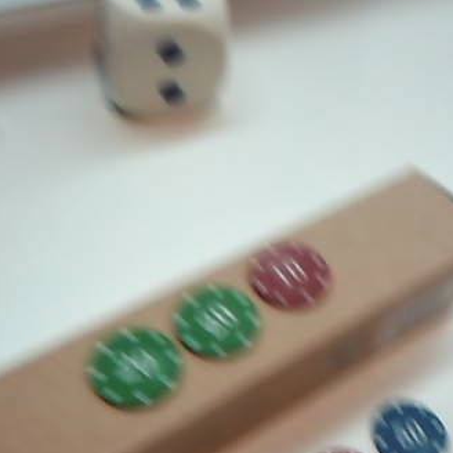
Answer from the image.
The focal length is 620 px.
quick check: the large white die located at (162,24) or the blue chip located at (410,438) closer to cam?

blue chip

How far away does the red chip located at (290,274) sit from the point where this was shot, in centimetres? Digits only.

29.7

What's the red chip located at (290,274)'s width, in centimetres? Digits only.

3.8

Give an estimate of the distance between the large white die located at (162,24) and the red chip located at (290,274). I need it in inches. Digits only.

8.2

